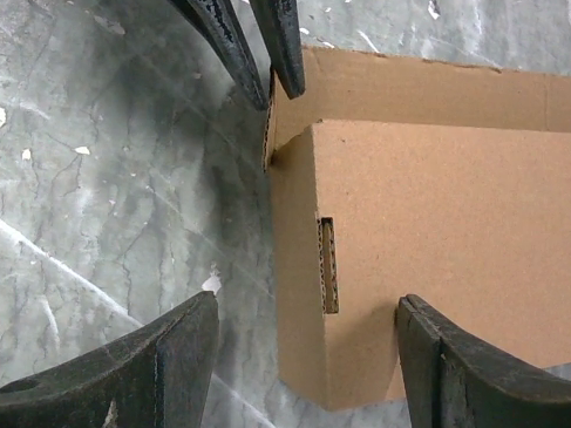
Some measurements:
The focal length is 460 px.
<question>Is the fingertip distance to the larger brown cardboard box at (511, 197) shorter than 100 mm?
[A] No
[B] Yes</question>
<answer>B</answer>
